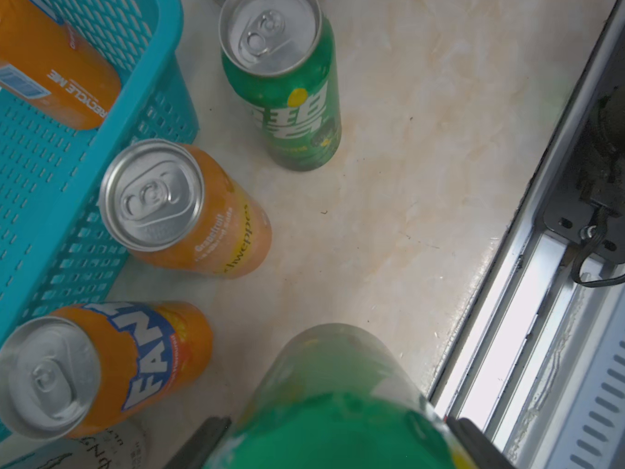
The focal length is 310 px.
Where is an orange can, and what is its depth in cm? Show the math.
Position in the image: (89, 361)
Edge pixels: (77, 305), (123, 420)
Apparent size = sqrt((123 - 77)^2 + (420 - 305)^2) = 124 px
True size: about 6.0 cm
Distance = focal length * true size / apparent size = 310 * 6.0 / 124 = 15.0 cm
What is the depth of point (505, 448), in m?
0.23
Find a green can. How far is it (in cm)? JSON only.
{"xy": [276, 31], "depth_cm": 15.7}
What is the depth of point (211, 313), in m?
0.26
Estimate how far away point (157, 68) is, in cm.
16.8
